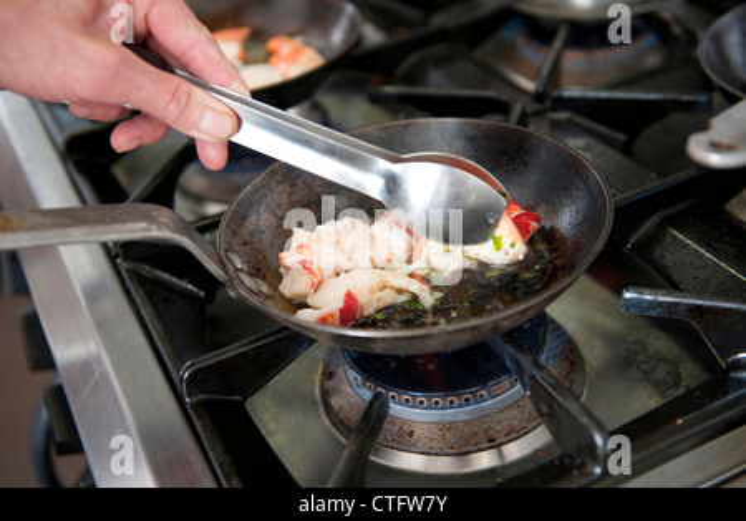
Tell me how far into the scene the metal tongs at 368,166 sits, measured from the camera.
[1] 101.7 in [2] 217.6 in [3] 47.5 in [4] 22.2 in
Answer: 4
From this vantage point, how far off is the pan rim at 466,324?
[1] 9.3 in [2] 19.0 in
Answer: 2
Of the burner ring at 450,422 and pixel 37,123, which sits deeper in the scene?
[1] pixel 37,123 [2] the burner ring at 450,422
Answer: 1
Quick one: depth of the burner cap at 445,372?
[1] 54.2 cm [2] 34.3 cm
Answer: 1
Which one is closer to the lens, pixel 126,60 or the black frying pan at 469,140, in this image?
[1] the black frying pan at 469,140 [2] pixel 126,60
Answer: 2
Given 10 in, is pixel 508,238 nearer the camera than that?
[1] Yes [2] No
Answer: 2
